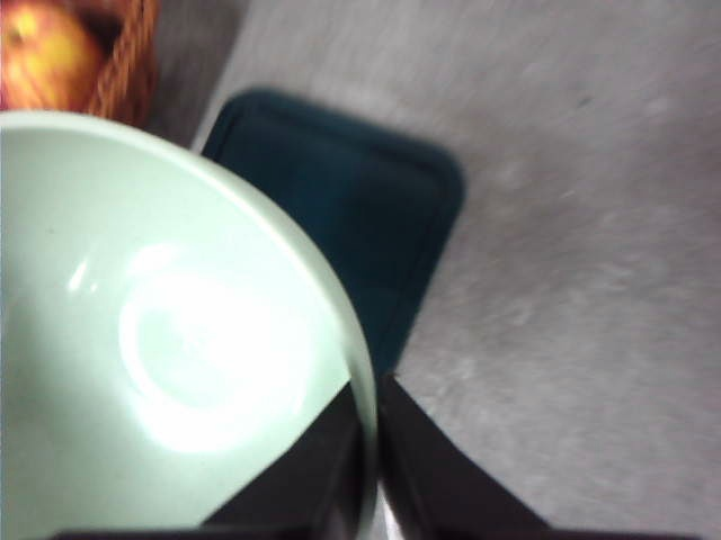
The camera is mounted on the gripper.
From this vantage point, how far off is point (x=364, y=244)?
Answer:
It's about 29.4 cm away.
How far off is point (x=10, y=18) from whoever took this picture?
Answer:
27.6 cm from the camera.
Depth of point (x=86, y=285) from the viewer?
Answer:
Maybe 14.8 cm.
Which object lies further away from the lens, point (x=310, y=165) or point (x=46, y=308)?
Answer:
Point (x=310, y=165) is the more distant one.
